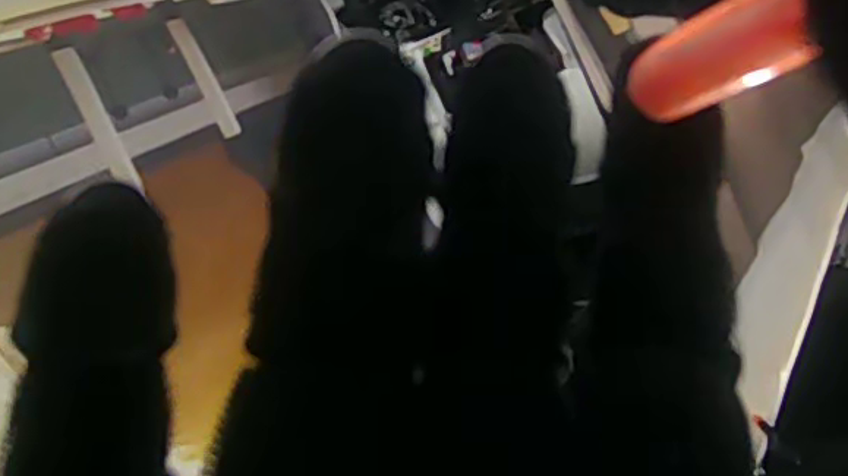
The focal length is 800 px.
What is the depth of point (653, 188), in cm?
12.4
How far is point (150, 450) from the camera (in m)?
0.109
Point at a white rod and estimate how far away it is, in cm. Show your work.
Pixel: (179, 25)
Opposite edges: (172, 17), (235, 135)
Apparent size = sqrt((235 - 172)^2 + (135 - 17)^2) = 134 px
Actual size: about 13.2 cm
Depth = focal length * actual size / apparent size = 800 * 13.2 / 134 = 78.8 cm
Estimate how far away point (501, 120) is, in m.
0.114
